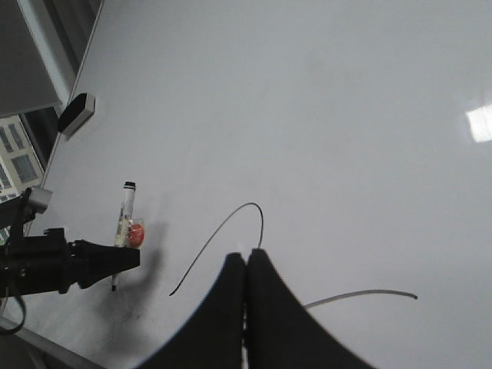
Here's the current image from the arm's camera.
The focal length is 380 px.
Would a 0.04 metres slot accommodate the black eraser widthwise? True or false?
False.
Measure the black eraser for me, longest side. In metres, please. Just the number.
0.101
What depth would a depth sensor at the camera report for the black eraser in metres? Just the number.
0.735
